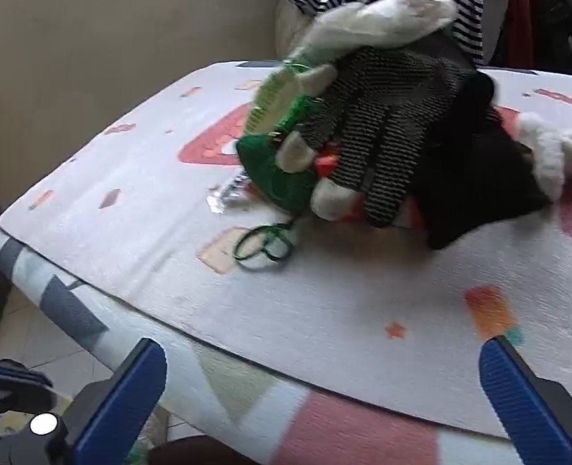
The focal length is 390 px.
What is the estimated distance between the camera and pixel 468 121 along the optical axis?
0.641 feet

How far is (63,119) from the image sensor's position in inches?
43.42

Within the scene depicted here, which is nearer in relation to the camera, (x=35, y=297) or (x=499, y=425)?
(x=499, y=425)

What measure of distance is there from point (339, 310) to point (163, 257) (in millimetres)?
150

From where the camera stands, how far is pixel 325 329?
0.206 m

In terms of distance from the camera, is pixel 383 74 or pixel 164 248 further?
pixel 164 248

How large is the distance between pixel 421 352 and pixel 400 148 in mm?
107

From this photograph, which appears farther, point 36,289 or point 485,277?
point 36,289

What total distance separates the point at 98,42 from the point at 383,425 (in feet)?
4.106

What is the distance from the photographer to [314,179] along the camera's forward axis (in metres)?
0.250

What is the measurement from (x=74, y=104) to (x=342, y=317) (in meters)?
1.227

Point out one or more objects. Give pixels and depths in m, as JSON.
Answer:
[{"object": "silver wrapper", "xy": [228, 195], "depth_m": 0.335}]

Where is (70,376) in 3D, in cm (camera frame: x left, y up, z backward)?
(57.0, -36.9, -86.2)

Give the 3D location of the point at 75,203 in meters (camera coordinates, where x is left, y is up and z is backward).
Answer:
(0.255, 0.035, -0.423)

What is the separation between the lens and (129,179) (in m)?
0.427

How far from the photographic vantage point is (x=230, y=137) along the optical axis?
1.473ft

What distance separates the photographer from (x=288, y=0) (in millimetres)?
955

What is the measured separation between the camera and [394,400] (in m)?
0.163
